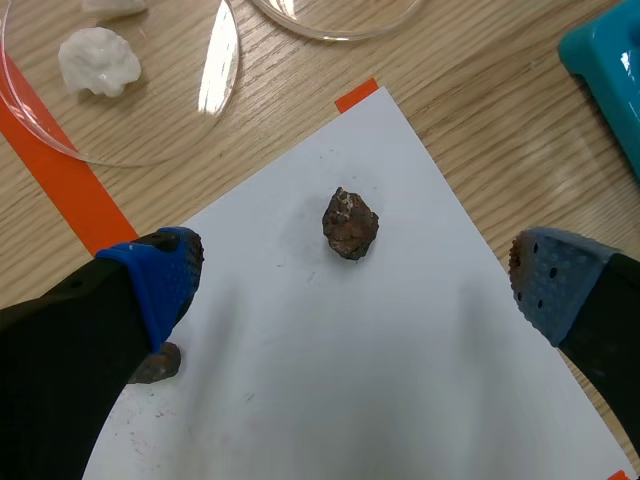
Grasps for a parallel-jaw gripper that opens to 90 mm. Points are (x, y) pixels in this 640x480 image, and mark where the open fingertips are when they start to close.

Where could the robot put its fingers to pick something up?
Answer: [[340, 161], [352, 285]]

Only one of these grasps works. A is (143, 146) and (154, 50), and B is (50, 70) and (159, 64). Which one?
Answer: B

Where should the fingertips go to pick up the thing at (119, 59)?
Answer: [[62, 122], [146, 23]]

